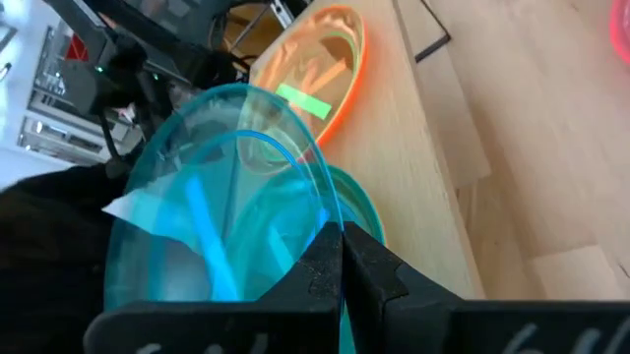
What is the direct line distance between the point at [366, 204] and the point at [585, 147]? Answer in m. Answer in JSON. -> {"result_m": 0.199}
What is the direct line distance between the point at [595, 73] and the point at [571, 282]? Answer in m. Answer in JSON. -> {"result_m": 0.167}
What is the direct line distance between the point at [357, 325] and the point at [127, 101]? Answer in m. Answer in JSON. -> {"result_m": 0.494}
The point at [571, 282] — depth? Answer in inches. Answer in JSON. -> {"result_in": 8.6}
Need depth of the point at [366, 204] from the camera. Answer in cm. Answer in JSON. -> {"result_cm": 16.4}
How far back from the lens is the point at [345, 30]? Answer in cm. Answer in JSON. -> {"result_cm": 25.6}
